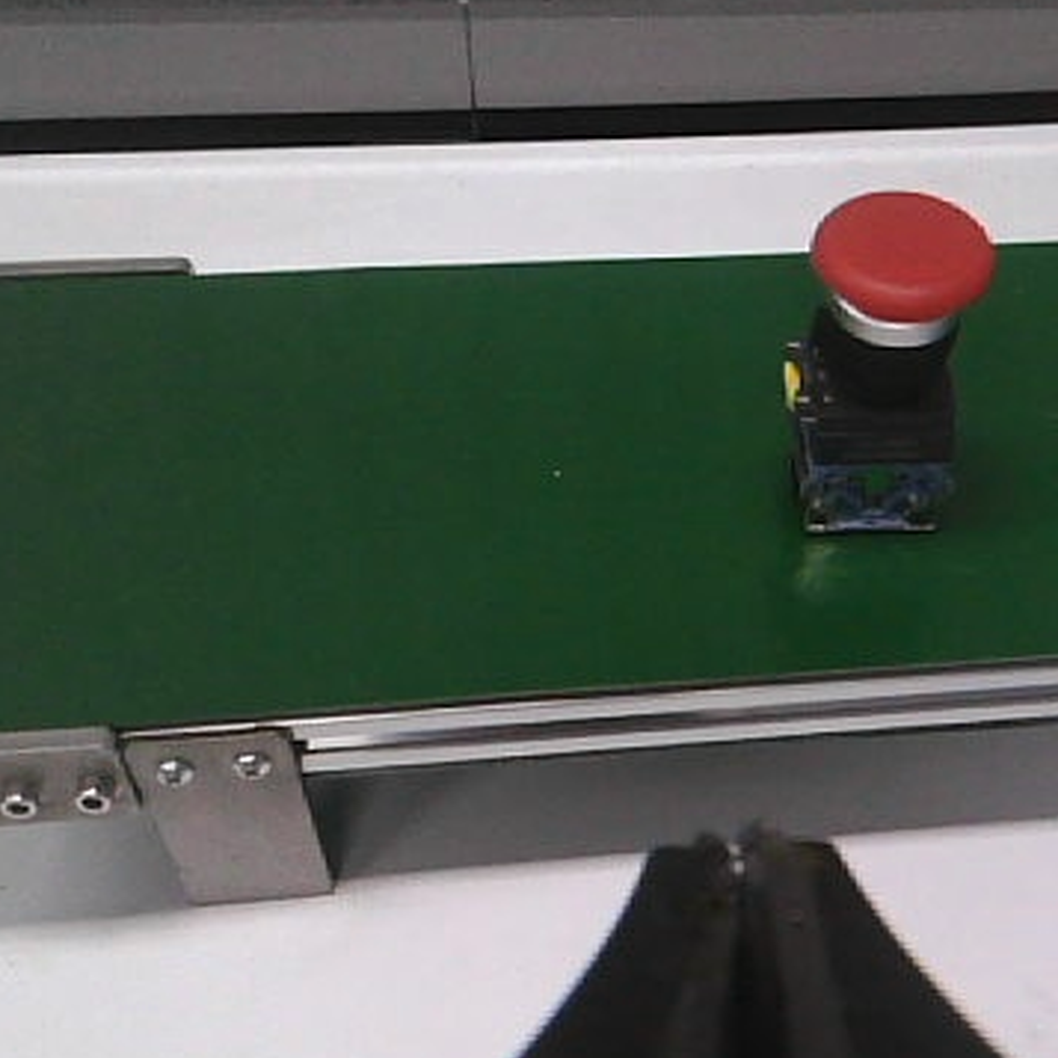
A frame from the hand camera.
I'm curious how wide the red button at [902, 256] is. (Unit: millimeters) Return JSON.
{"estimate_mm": 38}
